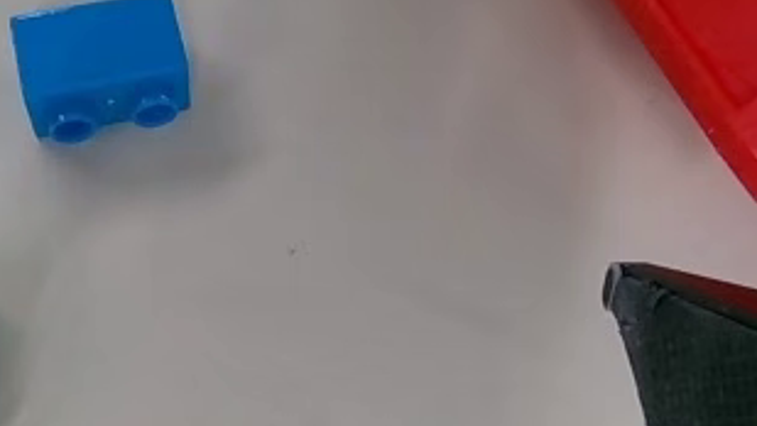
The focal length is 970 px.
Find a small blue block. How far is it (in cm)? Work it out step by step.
Pixel: (101, 62)
Edge pixels: (23, 84), (184, 52)
Size in the image = √((184 - 23)² + (84 - 52)²) = 164 px
Actual size ≈ 3.0 cm
Depth = focal length · actual size / size in the image = 970 · 3.0 / 164 = 17.7 cm
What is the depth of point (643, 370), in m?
0.098
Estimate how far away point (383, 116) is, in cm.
19.5
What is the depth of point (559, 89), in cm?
19.5
